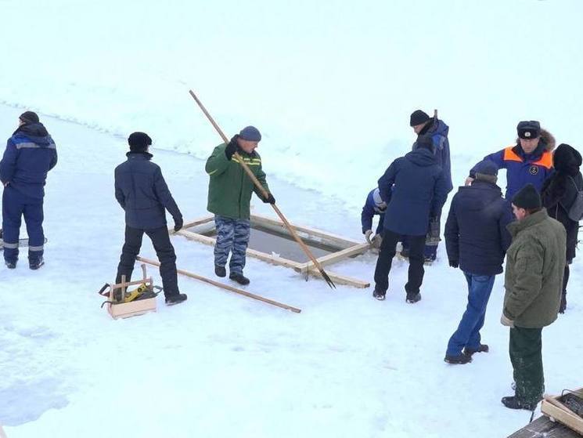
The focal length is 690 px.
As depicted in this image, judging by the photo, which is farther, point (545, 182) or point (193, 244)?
point (193, 244)

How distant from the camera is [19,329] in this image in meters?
5.85

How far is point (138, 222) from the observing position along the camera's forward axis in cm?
641

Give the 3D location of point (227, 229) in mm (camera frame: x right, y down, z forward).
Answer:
(-672, 107, 7211)

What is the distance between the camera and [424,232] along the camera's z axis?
6.72 m

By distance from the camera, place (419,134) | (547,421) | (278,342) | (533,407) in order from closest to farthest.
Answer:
(547,421), (533,407), (278,342), (419,134)

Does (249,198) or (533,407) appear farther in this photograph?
(249,198)

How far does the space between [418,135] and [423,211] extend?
0.92 meters

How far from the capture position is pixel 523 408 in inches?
189

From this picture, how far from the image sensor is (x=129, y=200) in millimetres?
6394

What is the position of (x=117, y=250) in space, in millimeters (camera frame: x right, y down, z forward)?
(-2066, 372, 8186)

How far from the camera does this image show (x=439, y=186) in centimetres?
670

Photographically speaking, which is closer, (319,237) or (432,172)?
(432,172)

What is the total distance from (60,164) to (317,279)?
716 cm

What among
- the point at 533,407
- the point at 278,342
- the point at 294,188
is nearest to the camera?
the point at 533,407

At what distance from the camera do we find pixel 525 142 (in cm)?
658

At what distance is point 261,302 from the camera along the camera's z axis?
681cm

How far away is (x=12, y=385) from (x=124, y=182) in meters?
2.12

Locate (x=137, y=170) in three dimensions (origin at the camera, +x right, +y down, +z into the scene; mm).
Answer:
(-1407, -443, 6280)

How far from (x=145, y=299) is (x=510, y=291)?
332 cm

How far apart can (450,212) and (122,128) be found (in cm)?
1256

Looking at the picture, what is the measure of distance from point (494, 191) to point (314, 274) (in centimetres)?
282

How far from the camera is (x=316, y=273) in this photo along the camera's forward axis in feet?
24.7
